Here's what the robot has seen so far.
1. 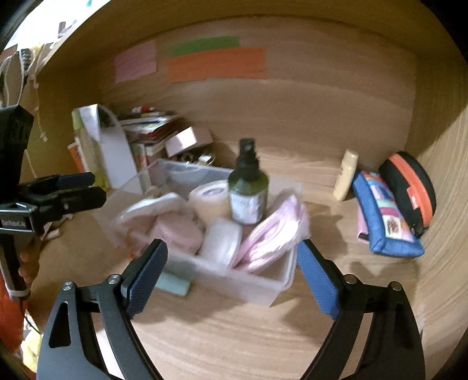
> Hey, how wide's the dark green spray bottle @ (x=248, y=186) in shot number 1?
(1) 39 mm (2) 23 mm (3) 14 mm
(1) 39 mm
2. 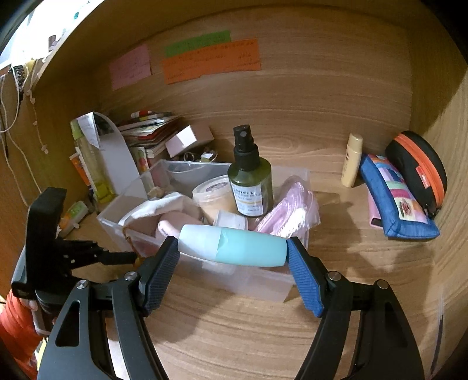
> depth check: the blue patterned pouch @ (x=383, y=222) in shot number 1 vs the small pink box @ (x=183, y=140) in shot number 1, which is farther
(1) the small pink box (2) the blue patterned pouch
(1) the small pink box
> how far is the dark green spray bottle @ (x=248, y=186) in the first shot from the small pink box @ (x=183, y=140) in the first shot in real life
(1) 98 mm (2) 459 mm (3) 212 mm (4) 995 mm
(3) 212 mm
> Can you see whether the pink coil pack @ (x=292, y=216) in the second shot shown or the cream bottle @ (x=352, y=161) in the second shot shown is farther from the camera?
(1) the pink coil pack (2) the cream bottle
(2) the cream bottle
